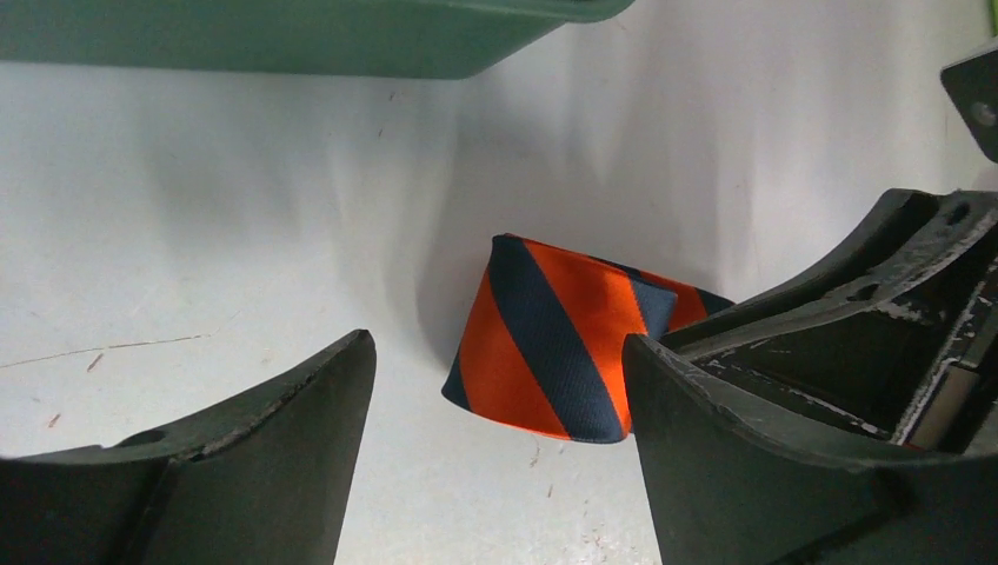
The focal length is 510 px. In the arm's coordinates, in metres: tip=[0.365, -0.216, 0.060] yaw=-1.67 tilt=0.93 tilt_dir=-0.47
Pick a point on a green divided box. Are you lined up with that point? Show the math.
Green divided box: pixel (376, 38)
Spot straight below the gripper: (474, 337)
Error right in the image ≈ -0.033 m
Error up in the image ≈ 0.083 m
Image right, in the arm's axes = (cos(yaw), sin(yaw)) = (cos(-1.67), sin(-1.67)) = (-0.099, -0.995)
Image up, in the arm's axes = (-sin(yaw), cos(yaw)) = (0.995, -0.099)
Move = error right × image right + error up × image up = -0.033 × (-0.099, -0.995) + 0.083 × (0.995, -0.099) = (0.086, 0.025) m
New position = tip + move = (0.365, -0.216) + (0.086, 0.025) = (0.451, -0.191) m
Distance to move = √(0.086² + 0.025²) = 0.090 m
Lined up (within 0.02 m)? 0.090 ≥ 0.02, so no
